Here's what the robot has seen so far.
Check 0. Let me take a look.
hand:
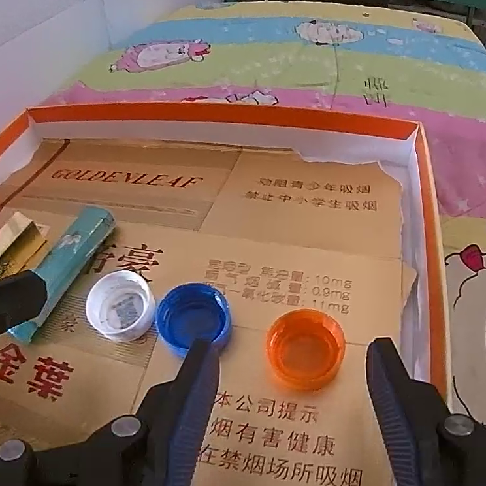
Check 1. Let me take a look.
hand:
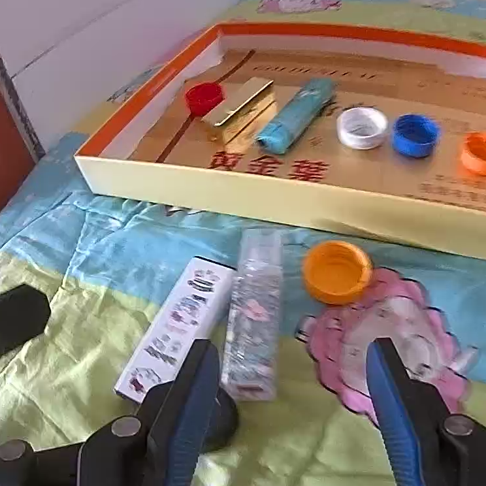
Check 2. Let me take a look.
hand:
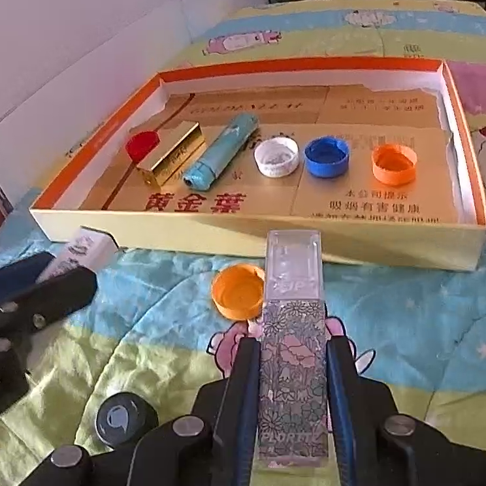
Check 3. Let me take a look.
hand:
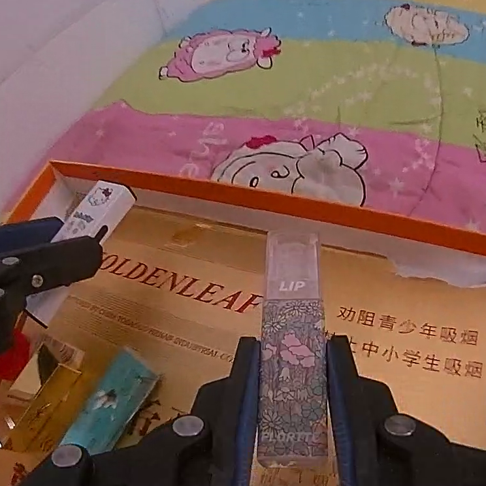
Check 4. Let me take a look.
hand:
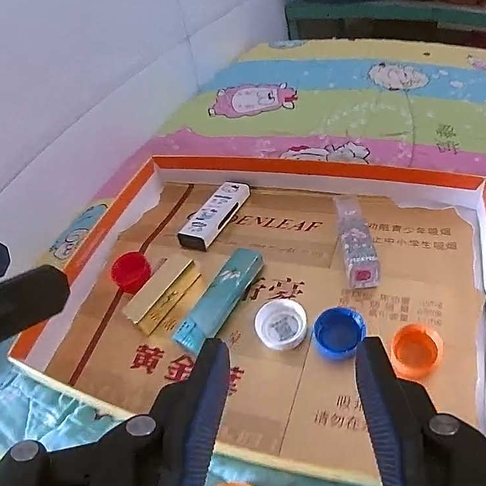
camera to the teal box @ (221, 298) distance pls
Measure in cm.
25.4 cm
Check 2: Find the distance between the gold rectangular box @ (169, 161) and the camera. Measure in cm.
29.3 cm
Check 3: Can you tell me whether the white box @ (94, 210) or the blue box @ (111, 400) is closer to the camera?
The blue box
